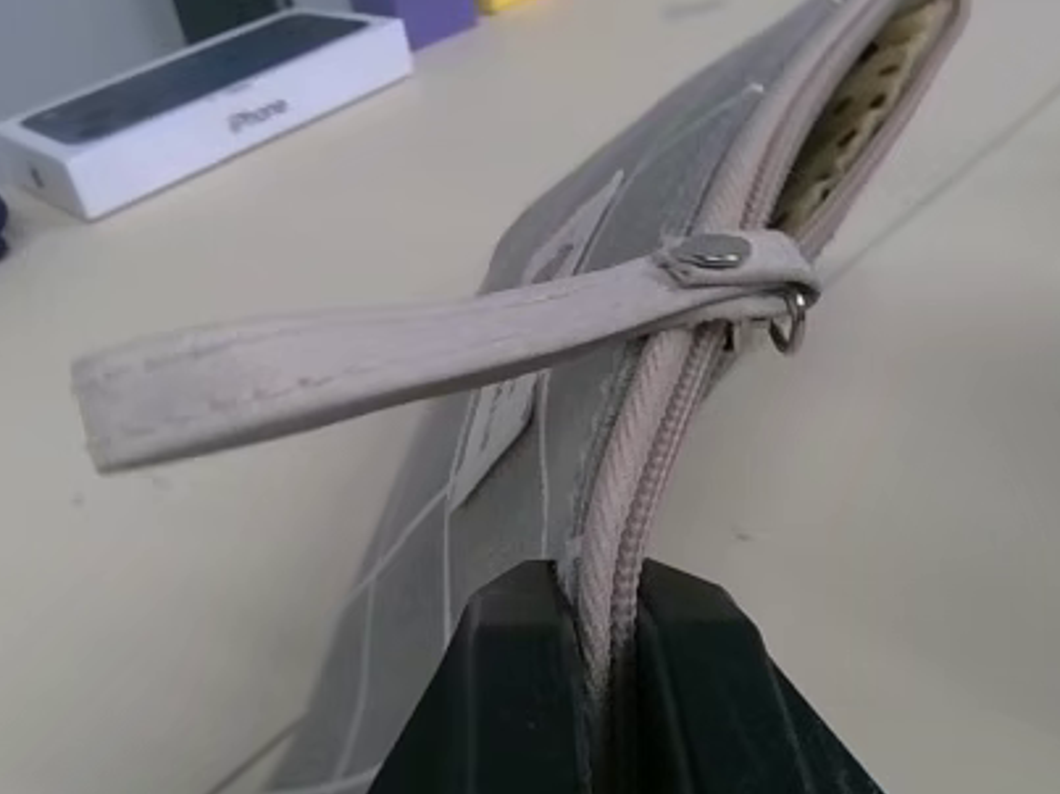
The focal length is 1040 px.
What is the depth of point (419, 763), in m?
0.067
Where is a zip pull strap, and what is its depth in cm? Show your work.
Position in the image: (193, 393)
Endpoints: (82, 415), (809, 266)
Size in pixels = sqrt((809 - 82)^2 + (415 - 266)^2) = 742 px
Real size: about 6.5 cm
Distance = focal length * real size / size in pixels = 1040 * 6.5 / 742 = 9.1 cm
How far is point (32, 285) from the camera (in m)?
0.399
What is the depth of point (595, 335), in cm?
9.1
